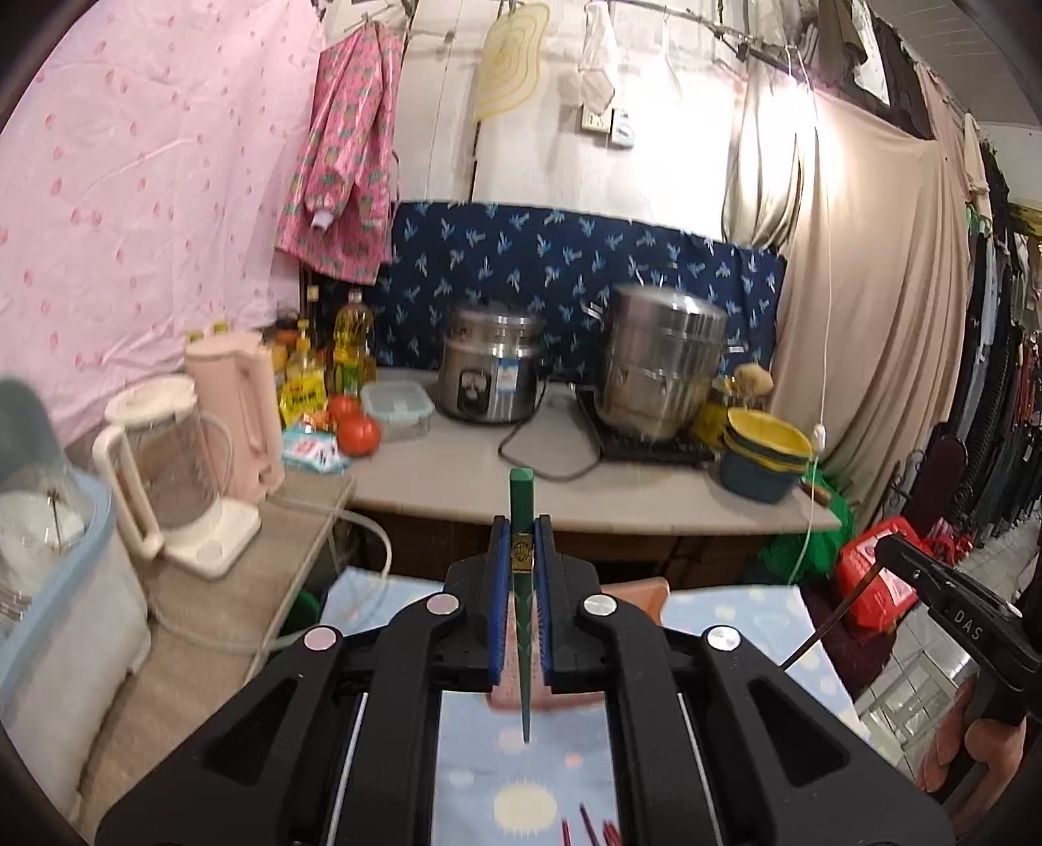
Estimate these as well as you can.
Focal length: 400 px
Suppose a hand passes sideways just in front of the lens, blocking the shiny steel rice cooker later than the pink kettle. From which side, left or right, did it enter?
Left.
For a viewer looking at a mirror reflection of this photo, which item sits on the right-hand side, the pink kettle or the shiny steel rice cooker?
The pink kettle.
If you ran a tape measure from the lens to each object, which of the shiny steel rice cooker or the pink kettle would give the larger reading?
The shiny steel rice cooker.
